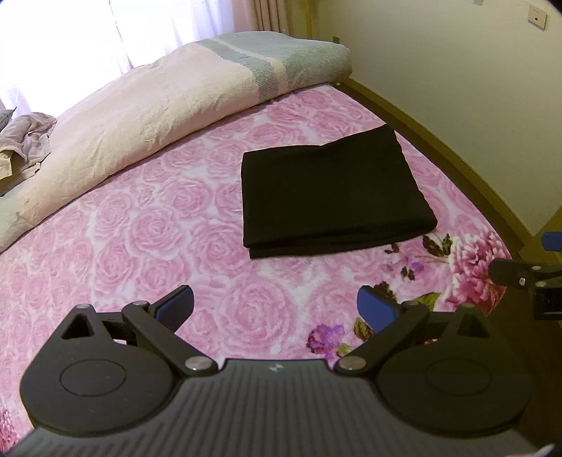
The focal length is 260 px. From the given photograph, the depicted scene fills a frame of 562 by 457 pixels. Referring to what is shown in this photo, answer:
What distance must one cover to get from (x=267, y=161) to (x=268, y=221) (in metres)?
0.15

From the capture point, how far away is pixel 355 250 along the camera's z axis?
1.472ft

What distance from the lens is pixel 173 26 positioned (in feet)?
4.04

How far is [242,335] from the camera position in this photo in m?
0.39

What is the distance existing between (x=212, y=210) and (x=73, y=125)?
28.59 inches

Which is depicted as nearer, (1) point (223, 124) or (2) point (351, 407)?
(2) point (351, 407)

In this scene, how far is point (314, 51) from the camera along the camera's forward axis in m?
0.71

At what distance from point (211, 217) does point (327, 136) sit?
1.130 feet

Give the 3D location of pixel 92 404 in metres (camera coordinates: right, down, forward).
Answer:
(-0.042, 0.038, 0.040)

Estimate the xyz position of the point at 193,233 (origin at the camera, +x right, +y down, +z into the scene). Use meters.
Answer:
(-0.166, -0.005, 0.502)

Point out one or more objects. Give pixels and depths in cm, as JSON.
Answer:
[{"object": "black garment", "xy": [330, 192], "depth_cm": 47.8}, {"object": "pink rose-patterned bed sheet", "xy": [157, 228], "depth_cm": 51.9}]

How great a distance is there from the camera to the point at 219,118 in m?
0.70

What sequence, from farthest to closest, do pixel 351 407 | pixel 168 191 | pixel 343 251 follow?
pixel 168 191
pixel 343 251
pixel 351 407

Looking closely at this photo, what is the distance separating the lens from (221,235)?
493mm

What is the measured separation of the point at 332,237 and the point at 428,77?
1375 millimetres

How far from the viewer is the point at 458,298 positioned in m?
0.38

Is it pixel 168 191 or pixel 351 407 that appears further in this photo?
pixel 168 191

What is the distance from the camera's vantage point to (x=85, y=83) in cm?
114.7
